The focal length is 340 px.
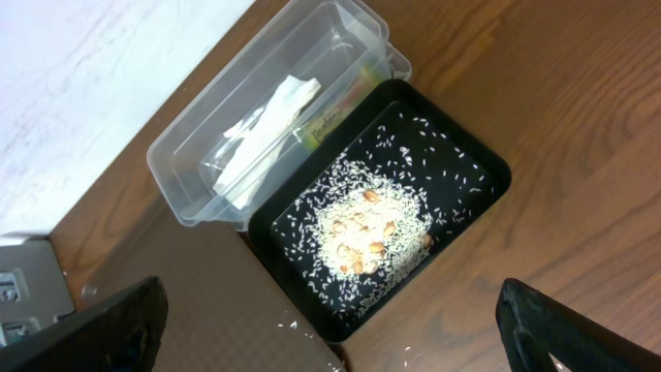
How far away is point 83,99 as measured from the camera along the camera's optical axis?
493mm

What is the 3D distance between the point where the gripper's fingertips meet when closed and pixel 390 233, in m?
0.312

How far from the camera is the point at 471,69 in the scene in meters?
0.403

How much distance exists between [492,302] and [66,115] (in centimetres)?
62.2

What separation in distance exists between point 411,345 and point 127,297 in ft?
1.165

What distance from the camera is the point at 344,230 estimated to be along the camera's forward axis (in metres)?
0.418

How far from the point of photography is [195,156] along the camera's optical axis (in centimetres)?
47.6

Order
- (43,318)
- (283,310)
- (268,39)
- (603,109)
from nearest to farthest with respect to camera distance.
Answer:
1. (603,109)
2. (283,310)
3. (268,39)
4. (43,318)

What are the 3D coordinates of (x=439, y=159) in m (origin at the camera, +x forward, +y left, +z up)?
(0.395, -0.132, 0.029)

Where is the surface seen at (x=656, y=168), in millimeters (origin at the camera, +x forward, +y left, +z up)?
(321, -318, 15)

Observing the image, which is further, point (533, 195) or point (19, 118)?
point (19, 118)

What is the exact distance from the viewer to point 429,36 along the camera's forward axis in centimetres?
43.1

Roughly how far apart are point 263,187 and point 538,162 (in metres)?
0.324

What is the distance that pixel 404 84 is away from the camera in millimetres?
398

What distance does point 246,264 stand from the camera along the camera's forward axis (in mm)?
460

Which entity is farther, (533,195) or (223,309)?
(223,309)

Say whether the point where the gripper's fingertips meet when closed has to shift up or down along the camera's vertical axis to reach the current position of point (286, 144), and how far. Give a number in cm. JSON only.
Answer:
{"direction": "up", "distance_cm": 8.4}

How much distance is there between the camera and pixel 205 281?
0.479 meters

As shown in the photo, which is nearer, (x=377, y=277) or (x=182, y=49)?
(x=377, y=277)

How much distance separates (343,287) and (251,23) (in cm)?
43.7

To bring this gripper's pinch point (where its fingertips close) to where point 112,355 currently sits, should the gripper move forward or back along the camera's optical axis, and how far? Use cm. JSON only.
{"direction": "back", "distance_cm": 1.8}

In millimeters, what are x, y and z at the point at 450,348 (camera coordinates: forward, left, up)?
(354, -131, -174)

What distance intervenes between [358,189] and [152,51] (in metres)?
0.379

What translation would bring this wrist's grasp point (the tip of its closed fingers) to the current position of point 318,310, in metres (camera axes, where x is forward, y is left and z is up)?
(0.314, 0.011, -0.119)

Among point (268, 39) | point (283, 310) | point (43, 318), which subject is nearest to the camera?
point (283, 310)

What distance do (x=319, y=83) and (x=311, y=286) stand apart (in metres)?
0.273

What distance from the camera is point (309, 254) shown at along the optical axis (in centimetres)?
42.9
